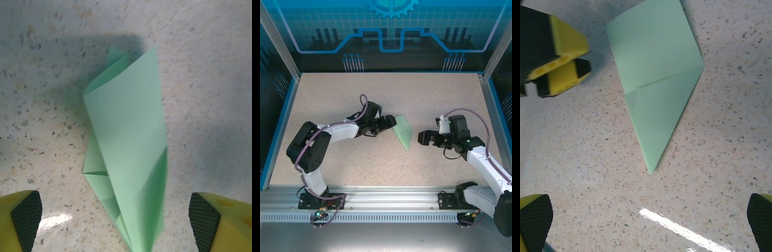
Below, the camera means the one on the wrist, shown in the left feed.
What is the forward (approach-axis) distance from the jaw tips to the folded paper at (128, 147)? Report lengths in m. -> 0.053 metres
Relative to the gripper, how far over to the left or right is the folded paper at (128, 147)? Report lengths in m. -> right by 0.009 metres
